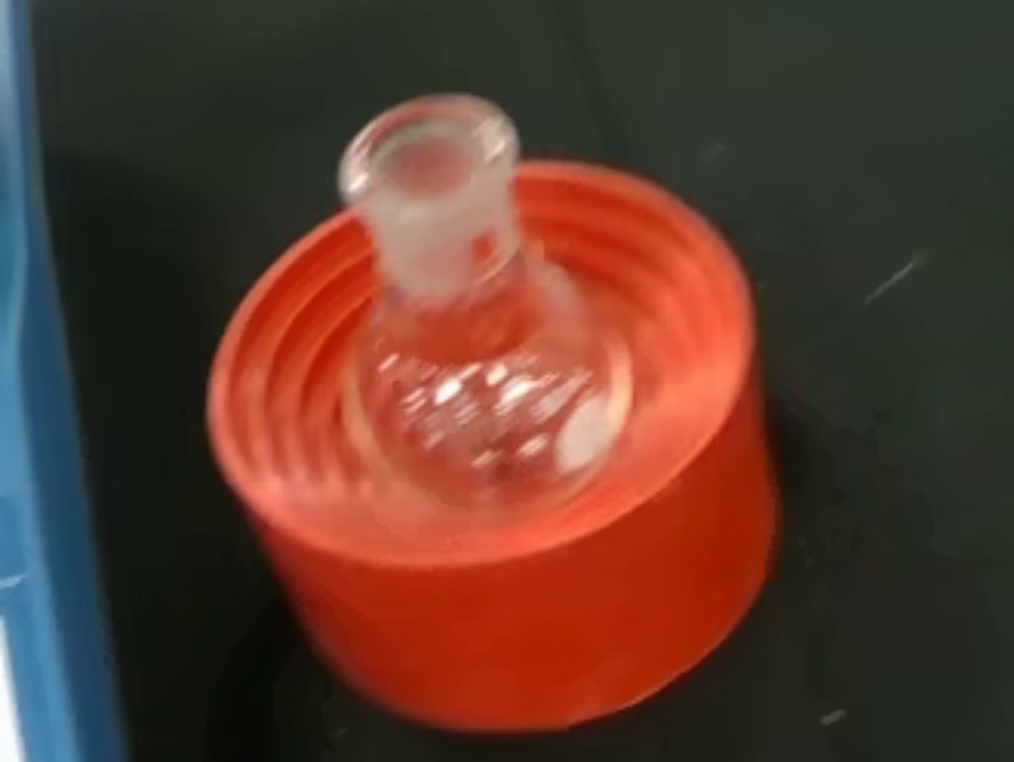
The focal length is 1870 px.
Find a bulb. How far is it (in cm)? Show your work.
Location: (490, 379)
Endpoints: (483, 102), (488, 504)
Apparent span = sqrt((488 - 483)**2 + (504 - 102)**2) = 402 px
Physical span ~ 6.8 cm
Depth = focal length * physical span / apparent span = 1870 * 6.8 / 402 = 31.6 cm
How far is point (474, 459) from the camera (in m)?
0.314
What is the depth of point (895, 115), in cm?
40.8
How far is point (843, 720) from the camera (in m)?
0.312
